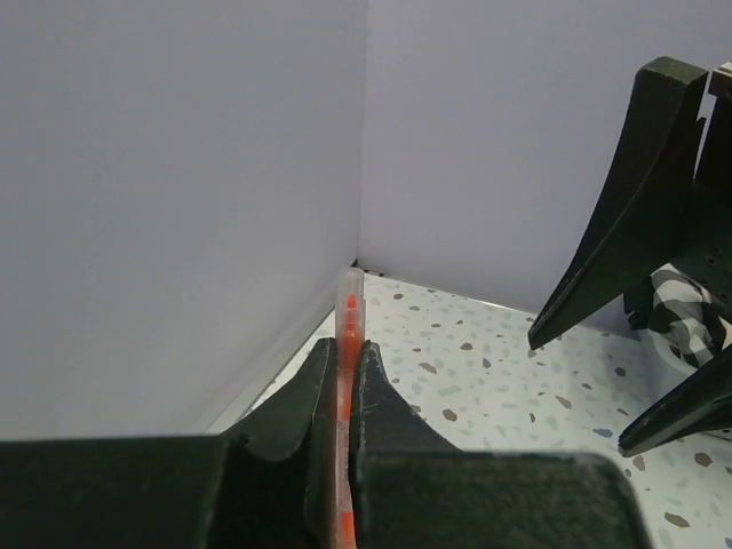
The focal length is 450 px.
1. What's the camera's distance to point (41, 160)? I need it in cm.
26.2
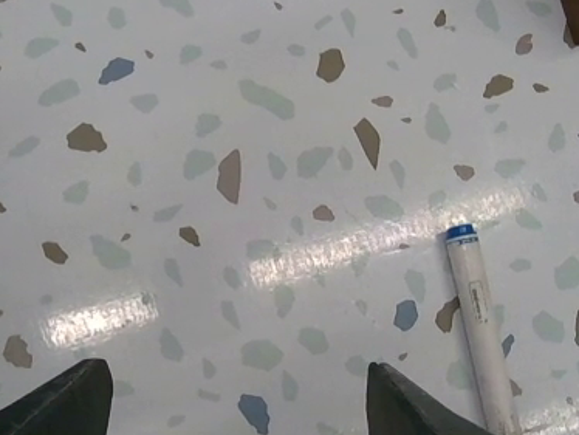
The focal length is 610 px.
2. What's the camera's distance to point (68, 304)? I need it in cm.
28.3
